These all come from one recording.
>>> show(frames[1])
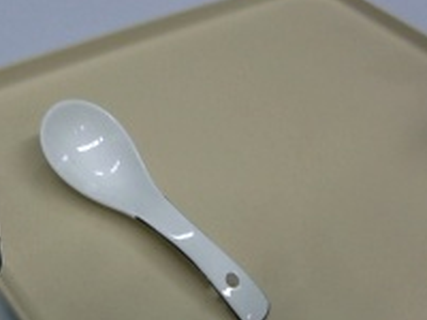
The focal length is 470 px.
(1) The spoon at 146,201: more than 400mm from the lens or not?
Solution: No
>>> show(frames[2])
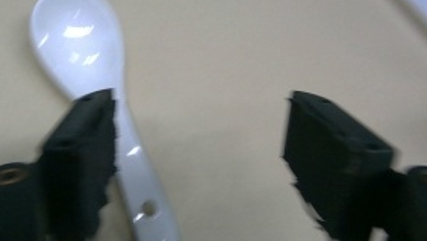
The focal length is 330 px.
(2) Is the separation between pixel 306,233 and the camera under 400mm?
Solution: Yes
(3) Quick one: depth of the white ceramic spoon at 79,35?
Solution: About 158mm
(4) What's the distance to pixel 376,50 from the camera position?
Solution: About 282mm
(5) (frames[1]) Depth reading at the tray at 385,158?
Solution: About 293mm
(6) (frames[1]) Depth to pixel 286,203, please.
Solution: About 247mm
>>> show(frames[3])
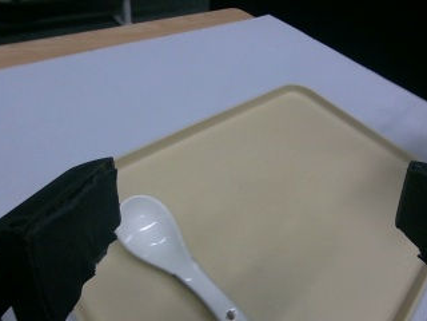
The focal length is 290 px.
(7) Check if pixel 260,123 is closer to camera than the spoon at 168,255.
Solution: No
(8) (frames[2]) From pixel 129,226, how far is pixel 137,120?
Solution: About 52mm
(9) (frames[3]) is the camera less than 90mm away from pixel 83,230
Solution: Yes
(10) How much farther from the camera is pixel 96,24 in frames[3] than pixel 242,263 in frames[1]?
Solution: 1585mm
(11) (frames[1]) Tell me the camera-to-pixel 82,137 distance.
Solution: About 222mm
